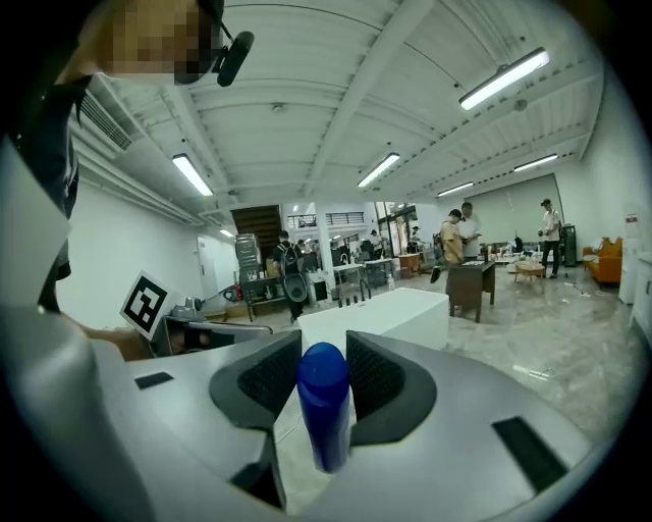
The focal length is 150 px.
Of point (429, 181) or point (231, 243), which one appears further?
point (231, 243)

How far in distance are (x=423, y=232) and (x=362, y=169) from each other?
2.94 m

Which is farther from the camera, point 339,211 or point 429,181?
point 339,211

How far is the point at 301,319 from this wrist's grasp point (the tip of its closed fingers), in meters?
1.52

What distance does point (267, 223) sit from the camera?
444.7cm

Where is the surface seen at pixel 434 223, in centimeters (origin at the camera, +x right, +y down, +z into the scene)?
(345.7, -100.3, 420.1)

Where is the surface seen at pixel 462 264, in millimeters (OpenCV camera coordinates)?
(1982, 130, 1787)

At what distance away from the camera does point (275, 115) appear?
144.2cm

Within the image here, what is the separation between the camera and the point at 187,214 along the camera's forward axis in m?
2.74

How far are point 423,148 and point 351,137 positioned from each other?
4.891 feet

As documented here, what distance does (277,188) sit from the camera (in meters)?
3.42

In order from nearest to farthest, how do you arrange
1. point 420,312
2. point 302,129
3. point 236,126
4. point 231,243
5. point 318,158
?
point 420,312 < point 236,126 < point 302,129 < point 318,158 < point 231,243

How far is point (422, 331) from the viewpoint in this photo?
1.15 m

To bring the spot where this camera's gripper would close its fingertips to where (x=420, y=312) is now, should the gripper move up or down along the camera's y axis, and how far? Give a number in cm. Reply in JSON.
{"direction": "down", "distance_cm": 44.8}

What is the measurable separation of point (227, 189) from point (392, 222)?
15.784ft

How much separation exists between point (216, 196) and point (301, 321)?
3392 millimetres

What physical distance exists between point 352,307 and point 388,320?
19.70 inches

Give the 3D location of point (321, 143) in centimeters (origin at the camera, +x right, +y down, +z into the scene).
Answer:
(-5.4, -178.8, 213.0)

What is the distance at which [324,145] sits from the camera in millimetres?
2063

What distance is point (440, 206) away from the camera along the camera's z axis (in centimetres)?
406.4

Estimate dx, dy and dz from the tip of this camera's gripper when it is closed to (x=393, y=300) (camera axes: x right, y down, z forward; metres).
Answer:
(0.786, 0.452, 1.509)

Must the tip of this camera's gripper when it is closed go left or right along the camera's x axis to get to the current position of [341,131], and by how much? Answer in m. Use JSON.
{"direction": "right", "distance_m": 0.227}

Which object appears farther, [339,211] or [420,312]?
[339,211]

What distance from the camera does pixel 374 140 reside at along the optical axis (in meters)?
2.12

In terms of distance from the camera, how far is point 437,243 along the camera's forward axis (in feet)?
7.10

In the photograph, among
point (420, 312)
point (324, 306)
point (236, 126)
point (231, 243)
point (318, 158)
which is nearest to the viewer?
point (420, 312)

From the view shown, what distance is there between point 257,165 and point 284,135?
2.883 ft
